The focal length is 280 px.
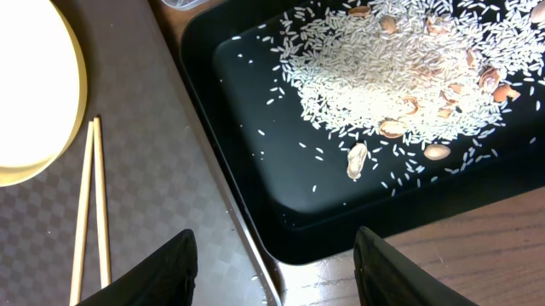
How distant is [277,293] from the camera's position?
0.241 meters

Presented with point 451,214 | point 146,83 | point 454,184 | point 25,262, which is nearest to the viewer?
point 451,214

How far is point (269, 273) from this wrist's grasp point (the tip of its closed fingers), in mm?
163

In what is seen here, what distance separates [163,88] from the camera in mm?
229

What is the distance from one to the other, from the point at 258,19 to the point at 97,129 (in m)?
0.166

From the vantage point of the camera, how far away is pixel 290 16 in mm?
210

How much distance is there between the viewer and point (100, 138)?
241mm

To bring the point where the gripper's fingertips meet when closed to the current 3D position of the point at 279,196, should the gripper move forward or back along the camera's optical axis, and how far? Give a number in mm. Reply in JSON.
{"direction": "forward", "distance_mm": 136}

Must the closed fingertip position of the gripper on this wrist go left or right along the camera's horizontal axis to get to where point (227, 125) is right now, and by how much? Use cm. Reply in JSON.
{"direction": "left", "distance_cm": 3.4}

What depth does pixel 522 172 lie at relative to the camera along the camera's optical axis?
194mm

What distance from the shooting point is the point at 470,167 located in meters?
0.210

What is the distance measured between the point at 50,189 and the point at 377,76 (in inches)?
11.94

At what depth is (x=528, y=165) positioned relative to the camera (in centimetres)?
19.7

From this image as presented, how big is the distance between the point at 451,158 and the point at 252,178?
156 millimetres

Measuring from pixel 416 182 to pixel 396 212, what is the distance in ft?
0.100

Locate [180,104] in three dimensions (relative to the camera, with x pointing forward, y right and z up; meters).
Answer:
(0.229, -0.074, 0.040)

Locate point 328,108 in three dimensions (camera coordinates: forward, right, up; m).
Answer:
(0.216, 0.046, 0.034)

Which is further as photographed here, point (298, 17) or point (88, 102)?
point (88, 102)

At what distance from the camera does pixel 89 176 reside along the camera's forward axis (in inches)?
9.76

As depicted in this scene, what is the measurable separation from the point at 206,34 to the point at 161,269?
6.91 inches

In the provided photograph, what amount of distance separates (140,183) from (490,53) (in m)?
0.294

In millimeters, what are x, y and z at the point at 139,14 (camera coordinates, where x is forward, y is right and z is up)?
(222, -106, 112)

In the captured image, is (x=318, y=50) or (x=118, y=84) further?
(x=118, y=84)

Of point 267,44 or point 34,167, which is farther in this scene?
point 34,167

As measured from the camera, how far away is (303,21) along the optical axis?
20.9cm

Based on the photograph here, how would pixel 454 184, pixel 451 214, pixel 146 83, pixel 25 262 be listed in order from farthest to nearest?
1. pixel 25 262
2. pixel 146 83
3. pixel 454 184
4. pixel 451 214

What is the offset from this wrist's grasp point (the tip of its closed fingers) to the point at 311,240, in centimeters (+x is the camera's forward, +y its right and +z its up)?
(12.5, 3.3, -3.6)
